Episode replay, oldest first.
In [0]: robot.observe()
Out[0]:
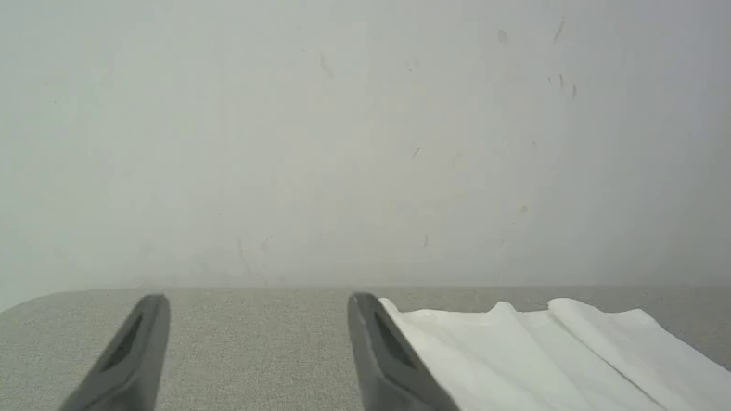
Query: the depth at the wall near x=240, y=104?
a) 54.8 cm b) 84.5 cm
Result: a) 54.8 cm
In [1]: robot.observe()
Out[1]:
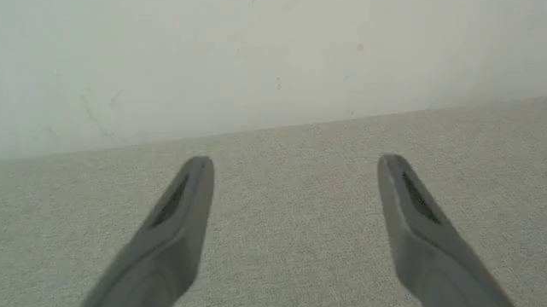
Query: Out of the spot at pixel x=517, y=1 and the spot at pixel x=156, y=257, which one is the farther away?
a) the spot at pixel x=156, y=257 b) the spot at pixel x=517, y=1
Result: b) the spot at pixel x=517, y=1
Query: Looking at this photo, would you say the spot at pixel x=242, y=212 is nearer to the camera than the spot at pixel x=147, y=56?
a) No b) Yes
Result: b) Yes
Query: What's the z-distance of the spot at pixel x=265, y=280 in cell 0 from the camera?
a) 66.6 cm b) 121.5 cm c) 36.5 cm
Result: a) 66.6 cm
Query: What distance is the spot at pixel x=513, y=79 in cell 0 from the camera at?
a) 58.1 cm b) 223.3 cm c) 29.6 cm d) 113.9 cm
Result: a) 58.1 cm
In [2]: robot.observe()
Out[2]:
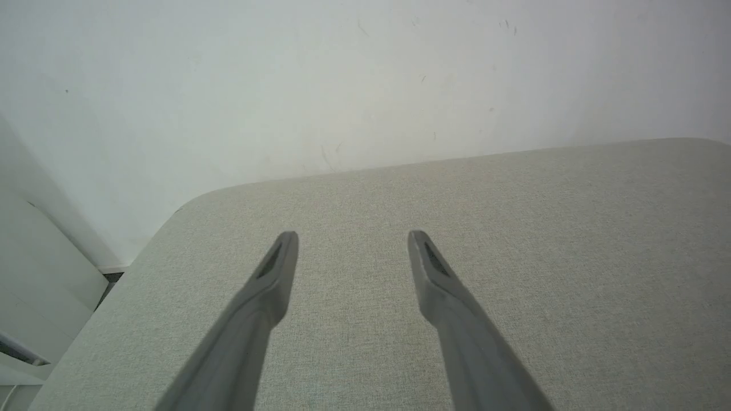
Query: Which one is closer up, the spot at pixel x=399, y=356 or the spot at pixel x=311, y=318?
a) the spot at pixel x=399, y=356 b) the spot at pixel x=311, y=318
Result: a) the spot at pixel x=399, y=356
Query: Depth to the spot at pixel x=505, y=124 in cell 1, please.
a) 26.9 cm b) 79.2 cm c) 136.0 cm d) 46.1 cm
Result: d) 46.1 cm
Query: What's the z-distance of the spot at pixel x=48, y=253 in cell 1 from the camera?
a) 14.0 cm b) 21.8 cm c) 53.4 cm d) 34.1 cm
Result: d) 34.1 cm
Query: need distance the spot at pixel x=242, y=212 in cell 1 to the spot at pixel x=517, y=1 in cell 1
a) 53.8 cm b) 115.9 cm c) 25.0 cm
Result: a) 53.8 cm
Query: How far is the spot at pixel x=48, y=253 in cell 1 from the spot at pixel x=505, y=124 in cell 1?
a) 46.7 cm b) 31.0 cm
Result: a) 46.7 cm
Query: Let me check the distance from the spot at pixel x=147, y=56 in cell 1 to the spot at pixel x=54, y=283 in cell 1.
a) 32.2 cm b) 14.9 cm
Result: a) 32.2 cm
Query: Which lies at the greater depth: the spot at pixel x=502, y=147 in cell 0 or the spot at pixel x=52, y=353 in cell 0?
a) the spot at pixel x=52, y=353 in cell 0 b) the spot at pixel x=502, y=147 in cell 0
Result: b) the spot at pixel x=502, y=147 in cell 0
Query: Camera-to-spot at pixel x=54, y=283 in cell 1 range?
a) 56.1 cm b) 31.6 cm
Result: b) 31.6 cm
